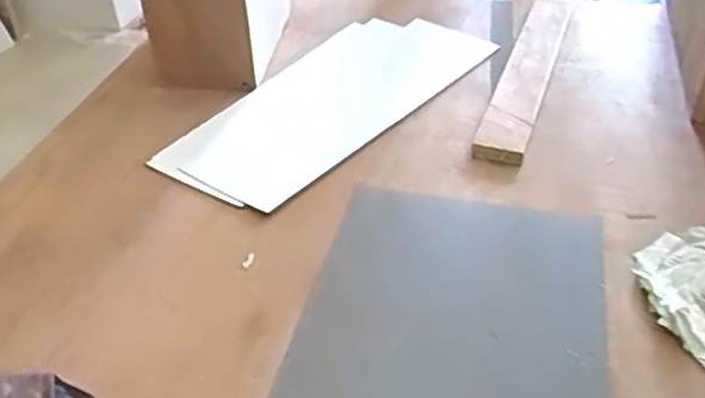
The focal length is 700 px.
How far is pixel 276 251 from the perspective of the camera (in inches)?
29.03

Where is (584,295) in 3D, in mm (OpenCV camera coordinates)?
(217, 90, 660)

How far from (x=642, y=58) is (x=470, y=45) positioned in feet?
0.794

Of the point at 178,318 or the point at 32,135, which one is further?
the point at 32,135

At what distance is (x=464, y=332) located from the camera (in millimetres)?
644

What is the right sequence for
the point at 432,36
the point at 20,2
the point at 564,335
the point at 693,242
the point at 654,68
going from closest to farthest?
the point at 564,335 < the point at 693,242 < the point at 654,68 < the point at 432,36 < the point at 20,2

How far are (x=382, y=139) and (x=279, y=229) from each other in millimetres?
197

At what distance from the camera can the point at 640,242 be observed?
0.716 meters

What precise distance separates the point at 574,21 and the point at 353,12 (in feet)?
1.173

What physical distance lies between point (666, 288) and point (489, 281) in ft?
0.533

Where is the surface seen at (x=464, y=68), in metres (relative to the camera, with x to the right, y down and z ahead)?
(0.172, -0.201, 1.081)

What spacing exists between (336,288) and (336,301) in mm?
17

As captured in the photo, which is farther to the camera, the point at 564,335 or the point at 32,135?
the point at 32,135

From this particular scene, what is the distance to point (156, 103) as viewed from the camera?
1.020m

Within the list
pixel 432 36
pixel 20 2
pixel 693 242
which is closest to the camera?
pixel 693 242

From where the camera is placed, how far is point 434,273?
0.708m

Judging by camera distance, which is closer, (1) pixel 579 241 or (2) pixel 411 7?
(1) pixel 579 241

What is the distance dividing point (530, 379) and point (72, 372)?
410mm

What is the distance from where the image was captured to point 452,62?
1.088 metres

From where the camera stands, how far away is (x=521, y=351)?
0.625 meters

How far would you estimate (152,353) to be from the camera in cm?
65.3

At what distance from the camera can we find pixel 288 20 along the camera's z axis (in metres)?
1.186

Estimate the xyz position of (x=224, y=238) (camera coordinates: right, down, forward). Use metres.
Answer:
(-0.140, 0.043, 0.761)
